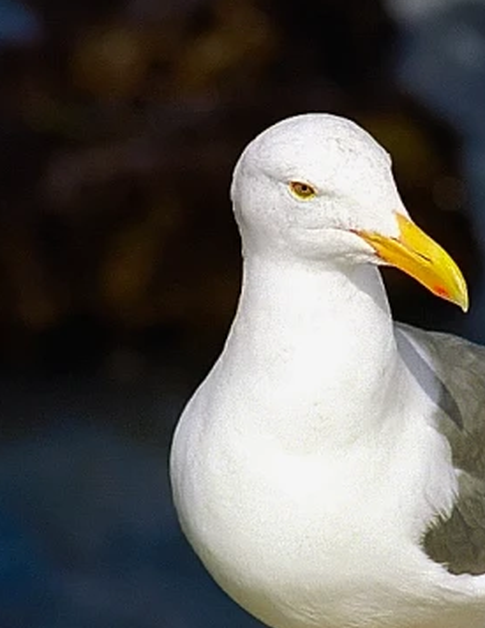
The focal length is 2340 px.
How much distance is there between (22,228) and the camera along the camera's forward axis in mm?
11788

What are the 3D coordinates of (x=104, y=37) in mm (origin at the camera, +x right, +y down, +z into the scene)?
(-808, -1623, 13824)

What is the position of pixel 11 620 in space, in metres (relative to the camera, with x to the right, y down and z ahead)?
(-0.99, 1.31, 10.11)

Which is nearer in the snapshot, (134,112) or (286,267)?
(286,267)

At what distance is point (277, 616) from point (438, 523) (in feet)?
1.38

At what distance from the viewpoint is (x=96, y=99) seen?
13.5 metres

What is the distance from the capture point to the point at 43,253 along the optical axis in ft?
38.5

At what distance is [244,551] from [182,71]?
8.86 metres

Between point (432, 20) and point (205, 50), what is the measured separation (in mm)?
1834

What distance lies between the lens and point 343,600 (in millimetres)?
5062

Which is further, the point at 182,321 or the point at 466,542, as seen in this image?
the point at 182,321

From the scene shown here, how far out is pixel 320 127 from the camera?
4790 millimetres

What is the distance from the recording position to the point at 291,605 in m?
5.09

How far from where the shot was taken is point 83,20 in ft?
46.8

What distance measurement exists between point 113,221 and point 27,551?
2.01 m

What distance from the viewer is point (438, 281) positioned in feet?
15.6

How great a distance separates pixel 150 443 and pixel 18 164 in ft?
6.22

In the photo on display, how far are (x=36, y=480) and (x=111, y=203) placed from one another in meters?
1.61

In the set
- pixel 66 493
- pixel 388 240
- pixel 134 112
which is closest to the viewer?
pixel 388 240

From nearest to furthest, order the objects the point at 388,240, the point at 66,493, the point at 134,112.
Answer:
the point at 388,240 → the point at 66,493 → the point at 134,112

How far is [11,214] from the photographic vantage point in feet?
38.9

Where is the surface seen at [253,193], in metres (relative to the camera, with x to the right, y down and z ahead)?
(0.02, -0.25, 4.89)

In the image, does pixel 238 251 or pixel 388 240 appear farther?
pixel 238 251
